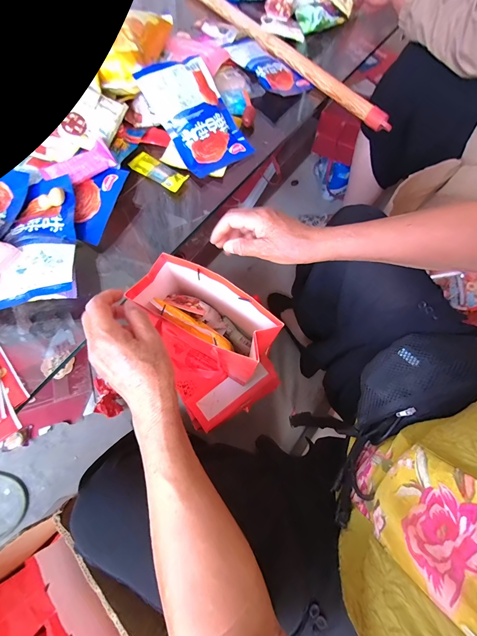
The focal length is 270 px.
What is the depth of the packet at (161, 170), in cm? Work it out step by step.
Endpoints: (132, 158), (182, 185)
Real span ≈ 9.0 cm
Span in pixels = √((182 - 132)² + (185 - 158)²) = 57 px
Distance from the camera = focal length × real span / span in pixels = 270 × 9.0 / 57 = 42.6 cm
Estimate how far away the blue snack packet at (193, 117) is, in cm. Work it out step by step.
Endpoints: (164, 61), (225, 167)
Real span ≈ 19.5 cm
Span in pixels = √((225 - 164)² + (167 - 61)²) = 122 px
Distance from the camera = focal length × real span / span in pixels = 270 × 19.5 / 122 = 43.2 cm
